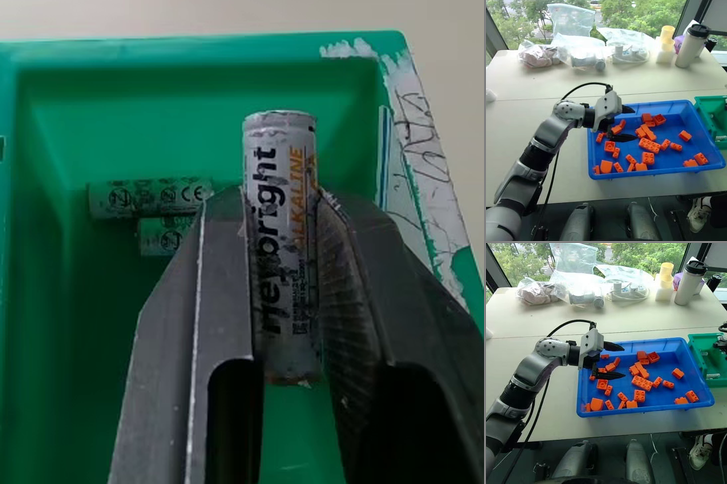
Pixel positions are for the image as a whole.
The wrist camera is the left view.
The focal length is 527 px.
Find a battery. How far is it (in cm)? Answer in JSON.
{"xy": [282, 249], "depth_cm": 8.6}
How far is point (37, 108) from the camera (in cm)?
14.7
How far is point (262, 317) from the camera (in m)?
0.076
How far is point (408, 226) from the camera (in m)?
0.126
